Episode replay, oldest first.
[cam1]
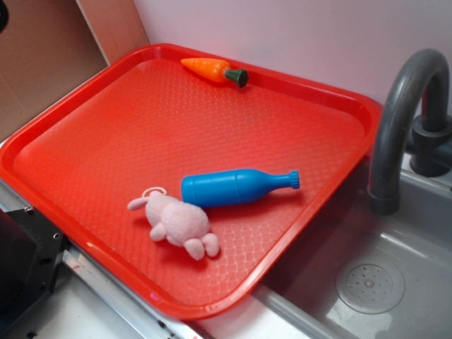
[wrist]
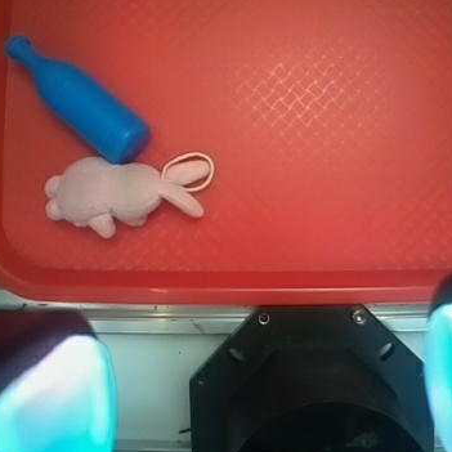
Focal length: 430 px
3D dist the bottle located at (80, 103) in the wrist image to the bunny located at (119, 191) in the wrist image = 60 mm.
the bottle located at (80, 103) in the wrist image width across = 32 mm.
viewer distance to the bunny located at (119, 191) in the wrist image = 248 mm.
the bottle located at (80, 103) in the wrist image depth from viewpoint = 255 mm.
